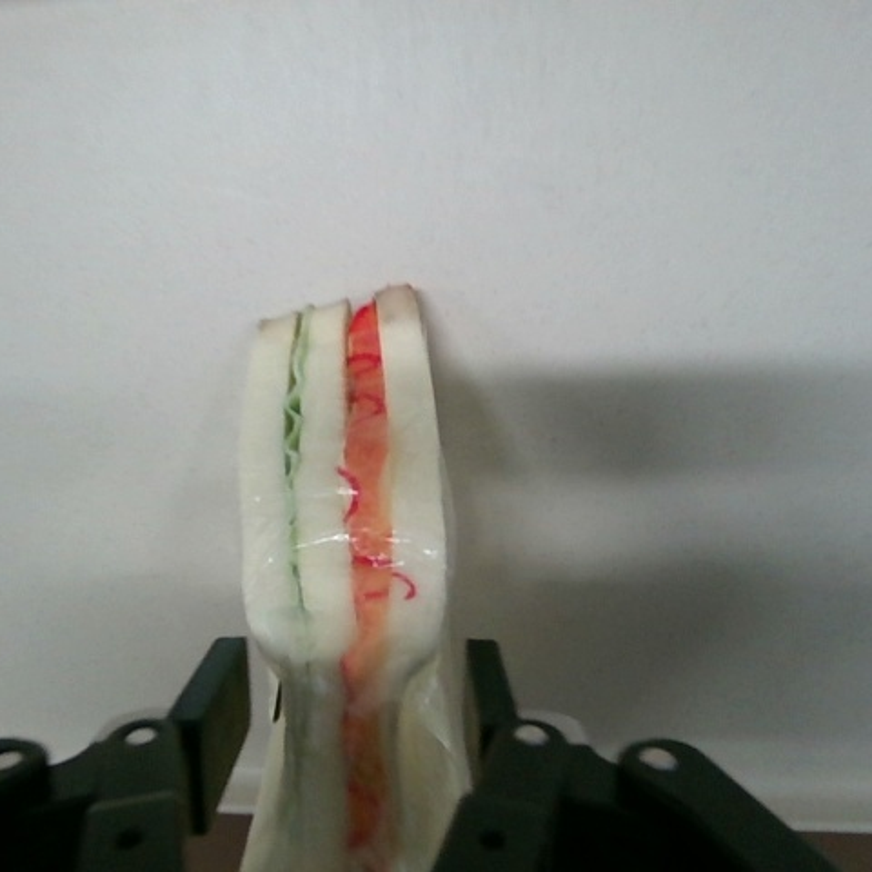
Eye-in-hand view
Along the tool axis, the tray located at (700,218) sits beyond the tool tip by 4 cm.
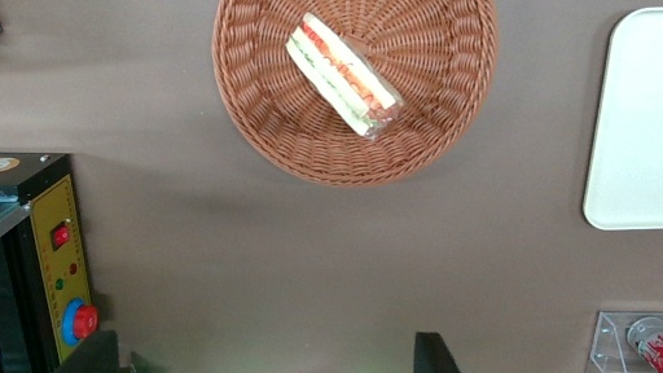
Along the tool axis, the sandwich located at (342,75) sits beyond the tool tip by 34 cm.
